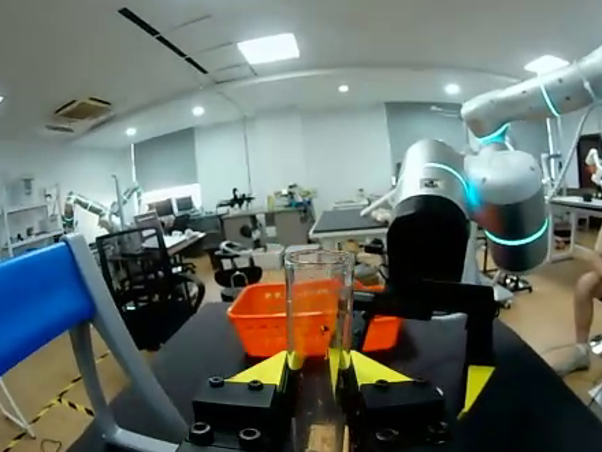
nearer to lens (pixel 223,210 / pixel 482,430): pixel 482,430
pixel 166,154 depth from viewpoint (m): 5.4
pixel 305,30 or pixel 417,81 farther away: pixel 417,81
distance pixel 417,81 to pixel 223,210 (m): 3.7
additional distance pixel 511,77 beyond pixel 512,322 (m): 1.6
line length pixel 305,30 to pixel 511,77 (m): 3.3
